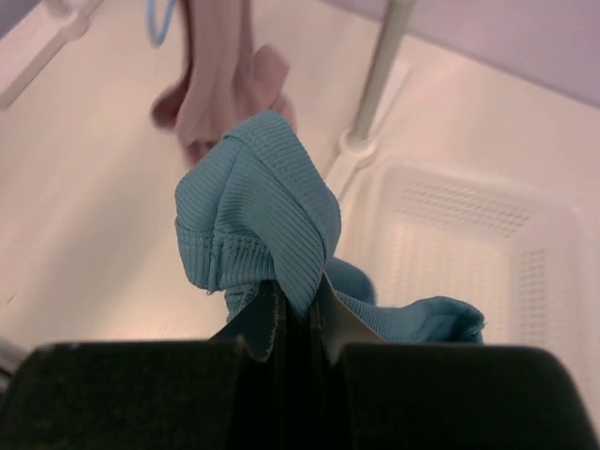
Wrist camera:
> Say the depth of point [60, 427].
0.030 metres.
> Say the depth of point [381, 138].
0.568 metres.
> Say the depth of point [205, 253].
0.124 metres.
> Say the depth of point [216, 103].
0.389 metres.
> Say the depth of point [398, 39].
0.357 metres.
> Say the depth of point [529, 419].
0.030 metres.
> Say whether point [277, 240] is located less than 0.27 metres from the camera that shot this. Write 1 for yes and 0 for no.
1
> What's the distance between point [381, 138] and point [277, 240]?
0.496 metres.
